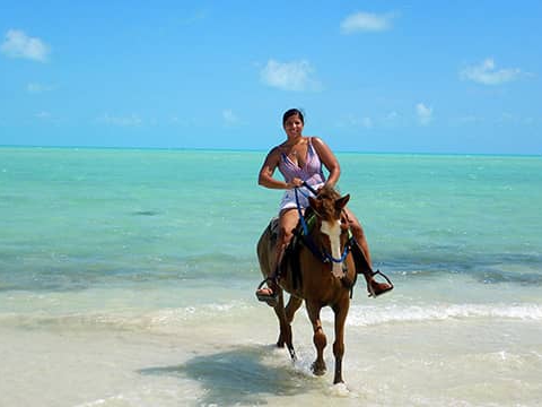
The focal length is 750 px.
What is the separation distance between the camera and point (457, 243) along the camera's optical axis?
66.8 feet

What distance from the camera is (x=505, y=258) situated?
59.0 ft

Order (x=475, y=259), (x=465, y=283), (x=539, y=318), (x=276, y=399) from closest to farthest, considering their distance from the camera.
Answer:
(x=276, y=399)
(x=539, y=318)
(x=465, y=283)
(x=475, y=259)

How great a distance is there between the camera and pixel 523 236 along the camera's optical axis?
22.4 metres

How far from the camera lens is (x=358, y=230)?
759 cm

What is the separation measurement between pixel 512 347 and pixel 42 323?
6386 mm

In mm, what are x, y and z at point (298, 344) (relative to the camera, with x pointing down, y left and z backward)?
(1825, -358, -9733)

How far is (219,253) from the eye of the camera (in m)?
17.4

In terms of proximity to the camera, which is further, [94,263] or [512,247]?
[512,247]

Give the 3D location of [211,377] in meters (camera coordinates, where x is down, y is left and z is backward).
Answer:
(1.89, 0.65, -8.14)

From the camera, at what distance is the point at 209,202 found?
3393 centimetres

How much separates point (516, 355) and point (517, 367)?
1.23ft

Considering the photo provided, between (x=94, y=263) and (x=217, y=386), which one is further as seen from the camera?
(x=94, y=263)

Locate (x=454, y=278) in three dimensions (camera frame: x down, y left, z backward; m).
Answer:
(1.48, -3.61, -14.85)

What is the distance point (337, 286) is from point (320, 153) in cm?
152

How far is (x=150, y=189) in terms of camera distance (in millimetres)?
44873

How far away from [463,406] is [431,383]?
830 mm

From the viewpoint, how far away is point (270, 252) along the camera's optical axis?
839cm

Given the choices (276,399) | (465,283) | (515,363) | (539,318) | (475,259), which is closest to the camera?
(276,399)

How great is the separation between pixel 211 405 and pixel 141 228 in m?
15.9

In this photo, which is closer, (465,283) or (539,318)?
(539,318)

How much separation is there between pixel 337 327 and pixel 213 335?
3025mm

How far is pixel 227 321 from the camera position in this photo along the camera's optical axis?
11.0m
